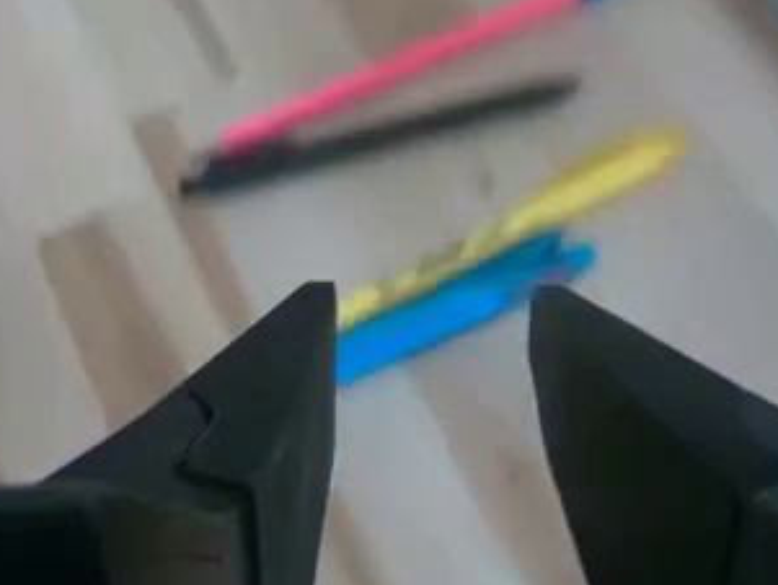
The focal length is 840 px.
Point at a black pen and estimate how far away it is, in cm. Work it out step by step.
Pixel: (270, 161)
Edges: (182, 181), (575, 93)
Size in the image = √((575 − 182)² + (181 − 93)²) = 403 px
True size ≈ 14.2 cm
Distance = focal length × true size / size in the image = 840 × 14.2 / 403 = 29.6 cm
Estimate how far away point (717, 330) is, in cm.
27.4
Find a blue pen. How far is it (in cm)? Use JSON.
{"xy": [494, 286], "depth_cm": 26.4}
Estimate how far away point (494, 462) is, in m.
0.25
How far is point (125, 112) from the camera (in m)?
0.29
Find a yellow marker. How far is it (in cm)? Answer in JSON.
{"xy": [644, 154], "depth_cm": 28.8}
